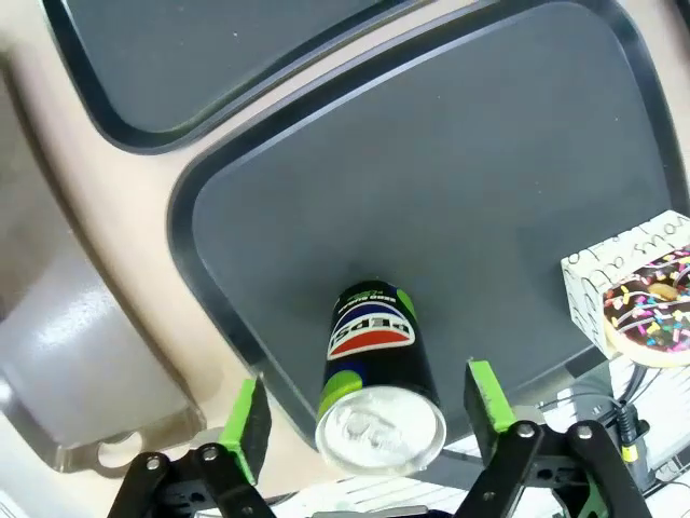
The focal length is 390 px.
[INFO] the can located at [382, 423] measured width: 0.05 metres
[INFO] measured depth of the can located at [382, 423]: 0.14 metres
